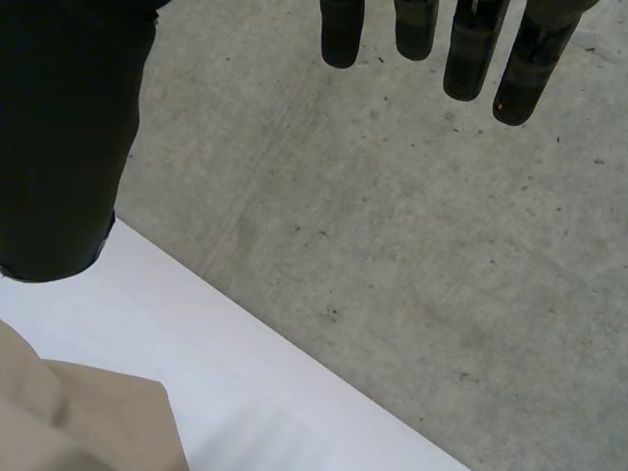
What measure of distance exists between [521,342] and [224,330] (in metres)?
0.398

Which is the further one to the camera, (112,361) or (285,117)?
(285,117)

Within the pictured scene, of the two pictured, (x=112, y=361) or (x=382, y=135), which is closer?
(x=112, y=361)

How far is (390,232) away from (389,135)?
0.456 feet

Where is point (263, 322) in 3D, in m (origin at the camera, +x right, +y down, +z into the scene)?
(-0.077, 0.134, 0.699)

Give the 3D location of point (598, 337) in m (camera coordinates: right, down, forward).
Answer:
(0.373, 0.134, 0.580)

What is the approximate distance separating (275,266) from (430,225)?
240 millimetres

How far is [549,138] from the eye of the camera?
58.4cm

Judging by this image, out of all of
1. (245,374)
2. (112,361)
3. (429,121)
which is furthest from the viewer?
(429,121)

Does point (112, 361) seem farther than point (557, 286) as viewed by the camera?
No

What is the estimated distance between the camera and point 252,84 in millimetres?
689

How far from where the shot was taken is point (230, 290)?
28.11 inches

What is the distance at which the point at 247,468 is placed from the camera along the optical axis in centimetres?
39.4

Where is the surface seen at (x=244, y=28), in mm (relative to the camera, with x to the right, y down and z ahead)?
(-108, -321, 687)

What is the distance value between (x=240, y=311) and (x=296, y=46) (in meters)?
0.409

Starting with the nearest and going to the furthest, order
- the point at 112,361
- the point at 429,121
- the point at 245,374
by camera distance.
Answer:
the point at 112,361
the point at 245,374
the point at 429,121

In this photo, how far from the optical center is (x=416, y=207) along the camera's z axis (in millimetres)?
633

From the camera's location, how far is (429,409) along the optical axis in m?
0.642

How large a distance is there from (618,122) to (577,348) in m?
0.298

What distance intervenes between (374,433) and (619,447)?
322 mm

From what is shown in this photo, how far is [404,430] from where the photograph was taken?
63.0 centimetres

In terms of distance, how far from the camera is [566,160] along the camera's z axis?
22.84 inches

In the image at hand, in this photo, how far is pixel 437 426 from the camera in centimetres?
64.0
